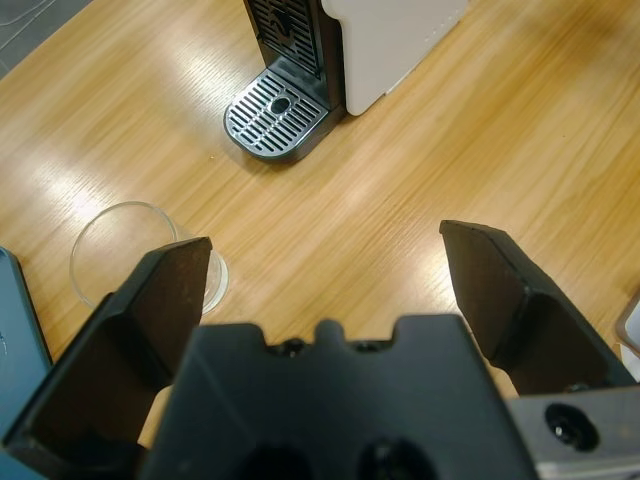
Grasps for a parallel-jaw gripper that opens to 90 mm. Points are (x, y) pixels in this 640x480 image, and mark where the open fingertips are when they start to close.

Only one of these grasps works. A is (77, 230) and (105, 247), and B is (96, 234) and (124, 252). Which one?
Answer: A

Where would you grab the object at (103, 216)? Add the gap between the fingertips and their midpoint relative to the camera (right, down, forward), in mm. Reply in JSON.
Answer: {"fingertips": [[77, 230], [106, 246]], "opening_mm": 39, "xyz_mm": [-222, -20, 279]}

